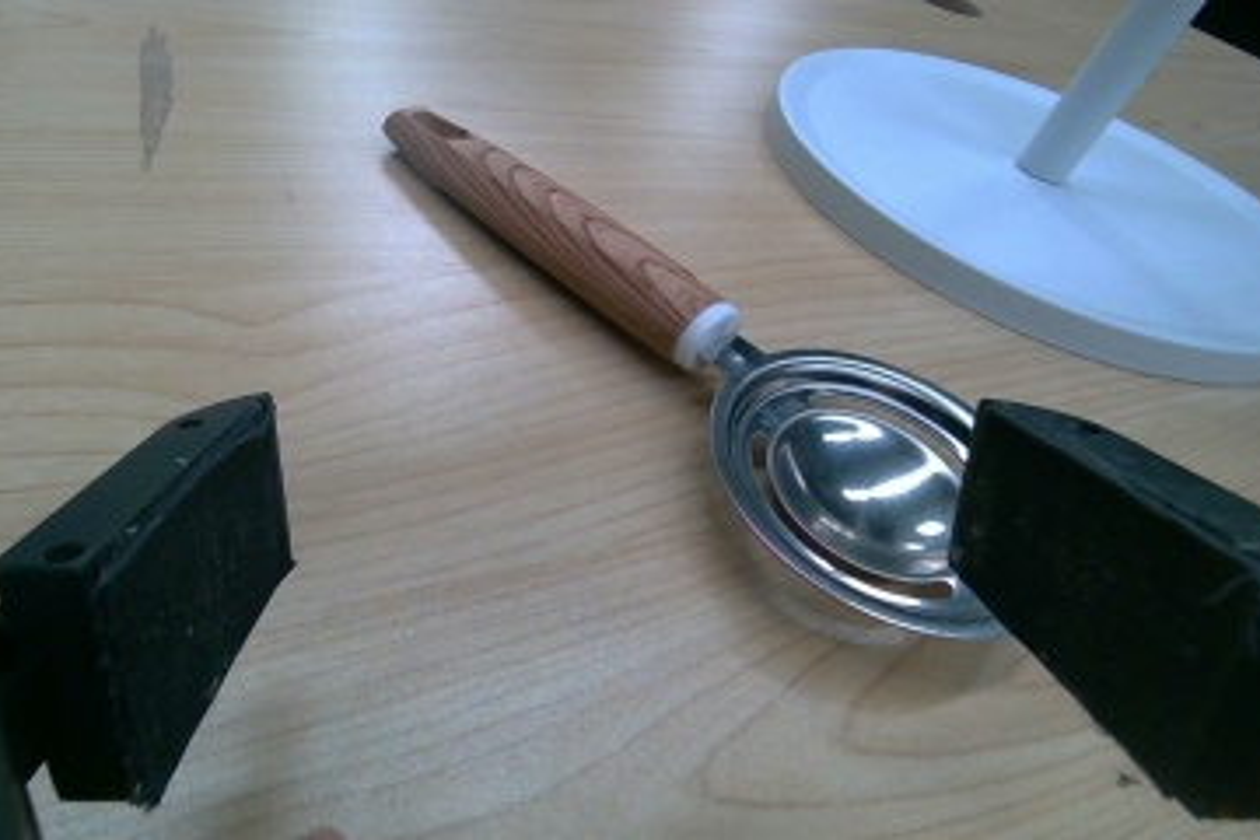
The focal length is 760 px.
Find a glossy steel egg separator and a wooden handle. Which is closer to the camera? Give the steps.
Glossy steel egg separator: at (838, 432), depth: about 15.9 cm
Wooden handle: at (582, 246), depth: about 18.4 cm
Comparison: 15.9 < 18.4
Answer: glossy steel egg separator
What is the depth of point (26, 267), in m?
0.165
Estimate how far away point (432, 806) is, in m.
0.107
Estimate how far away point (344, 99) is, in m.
0.243
